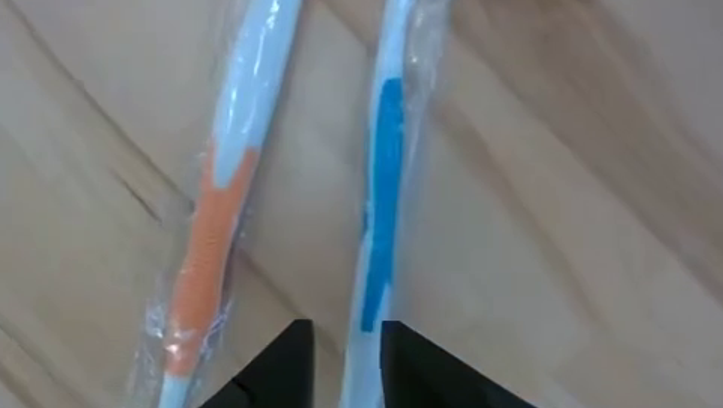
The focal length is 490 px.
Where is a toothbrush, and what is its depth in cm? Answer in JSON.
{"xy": [262, 45], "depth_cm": 12.3}
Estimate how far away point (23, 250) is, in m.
0.130
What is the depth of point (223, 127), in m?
0.122
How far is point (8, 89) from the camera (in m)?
0.129
